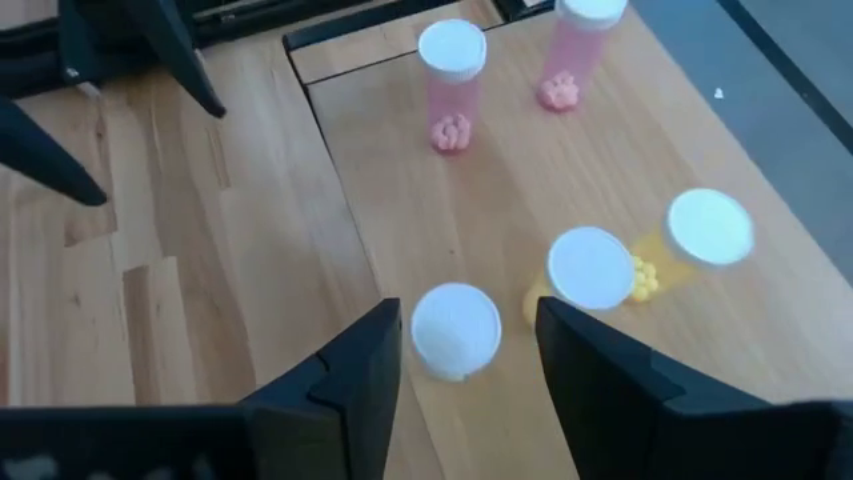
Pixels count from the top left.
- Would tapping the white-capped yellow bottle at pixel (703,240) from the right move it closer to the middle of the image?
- yes
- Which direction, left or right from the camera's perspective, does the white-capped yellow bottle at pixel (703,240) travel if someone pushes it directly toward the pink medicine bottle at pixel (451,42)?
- left
